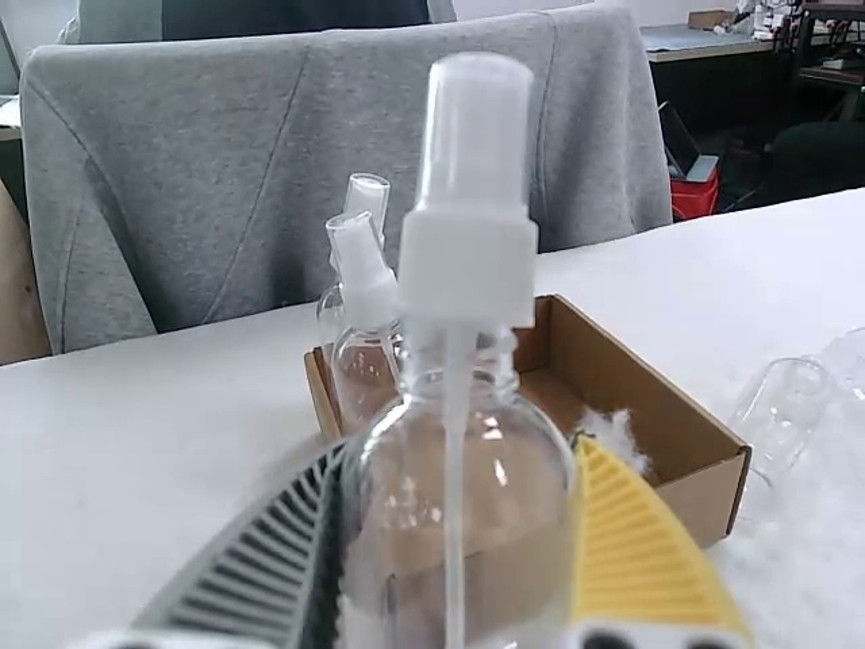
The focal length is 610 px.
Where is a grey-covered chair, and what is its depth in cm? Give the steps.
Pixel: (272, 177)
Opposite edges: (28, 203), (654, 99)
Size in the image = √((654 - 28)² + (203 - 99)²) = 635 px
Real size ≈ 50.9 cm
Depth = focal length · real size / size in the image = 610 · 50.9 / 635 = 48.9 cm
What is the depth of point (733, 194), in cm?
180.9
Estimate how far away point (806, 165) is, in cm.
148.9
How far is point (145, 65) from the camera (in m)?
0.406
